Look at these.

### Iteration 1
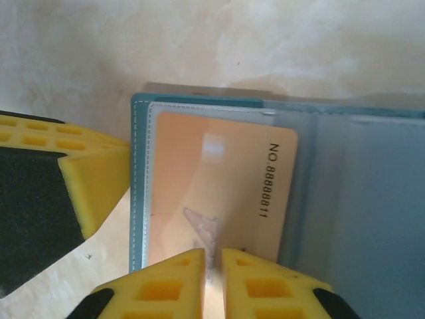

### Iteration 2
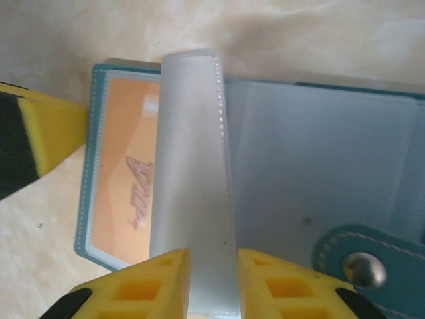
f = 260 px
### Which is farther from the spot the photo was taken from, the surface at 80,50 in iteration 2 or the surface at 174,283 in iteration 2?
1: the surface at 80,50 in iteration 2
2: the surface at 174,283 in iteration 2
1

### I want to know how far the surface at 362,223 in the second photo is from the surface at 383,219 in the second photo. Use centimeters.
0.6 centimeters


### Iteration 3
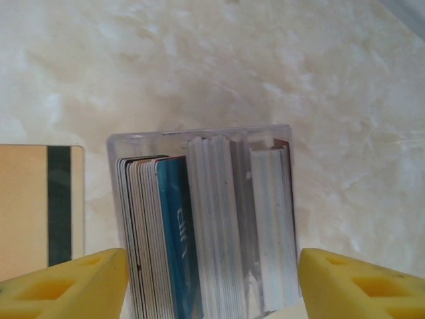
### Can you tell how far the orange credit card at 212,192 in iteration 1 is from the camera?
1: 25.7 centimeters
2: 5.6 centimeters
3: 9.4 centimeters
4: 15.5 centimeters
3

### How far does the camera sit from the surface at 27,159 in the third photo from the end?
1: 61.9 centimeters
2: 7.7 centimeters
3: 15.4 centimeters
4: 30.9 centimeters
2

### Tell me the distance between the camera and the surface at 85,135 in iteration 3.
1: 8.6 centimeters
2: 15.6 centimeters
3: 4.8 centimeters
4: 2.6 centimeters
2

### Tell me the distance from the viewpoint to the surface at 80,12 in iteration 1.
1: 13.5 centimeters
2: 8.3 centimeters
1

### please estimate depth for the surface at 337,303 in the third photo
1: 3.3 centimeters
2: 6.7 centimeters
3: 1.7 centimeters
2

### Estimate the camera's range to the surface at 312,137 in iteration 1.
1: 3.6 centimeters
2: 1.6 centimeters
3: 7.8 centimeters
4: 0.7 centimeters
3

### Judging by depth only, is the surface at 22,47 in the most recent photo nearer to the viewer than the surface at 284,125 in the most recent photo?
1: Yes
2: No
1

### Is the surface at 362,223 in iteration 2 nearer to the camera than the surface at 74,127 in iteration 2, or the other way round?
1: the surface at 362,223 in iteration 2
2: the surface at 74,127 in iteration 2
1

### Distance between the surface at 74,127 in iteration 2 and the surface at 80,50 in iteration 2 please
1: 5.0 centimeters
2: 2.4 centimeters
1

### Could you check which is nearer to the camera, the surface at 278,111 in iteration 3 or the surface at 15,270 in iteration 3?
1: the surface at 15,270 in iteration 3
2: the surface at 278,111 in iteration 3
1

